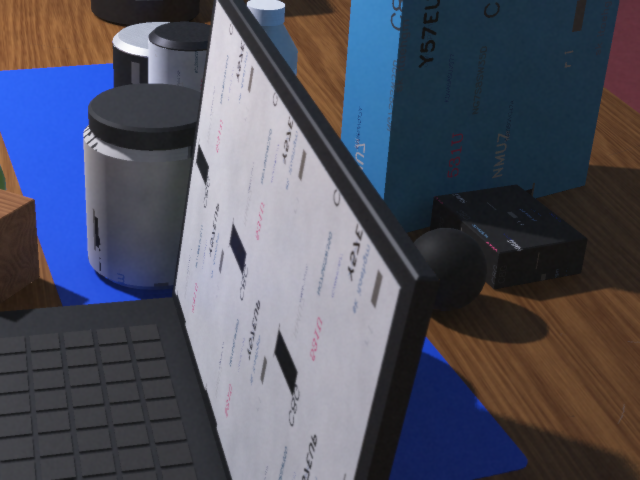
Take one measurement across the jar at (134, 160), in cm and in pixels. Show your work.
Physical size ≈ 13.1 cm
Edges: (117, 283), (146, 83)
Size in pixels = √((146 − 117)² + (283 − 83)²) = 202 px
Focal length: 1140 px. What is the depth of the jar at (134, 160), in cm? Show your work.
Depth = focal length × physical size ÷ size in pixels = 1140 × 13.1 ÷ 202 = 73.9 cm
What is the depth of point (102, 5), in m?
1.21
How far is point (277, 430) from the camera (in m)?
0.48
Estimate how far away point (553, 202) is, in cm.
89.3
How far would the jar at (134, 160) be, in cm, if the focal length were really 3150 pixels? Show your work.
Depth = focal length × physical size ÷ size in pixels = 3150 × 13.1 ÷ 202 = 204.3 cm
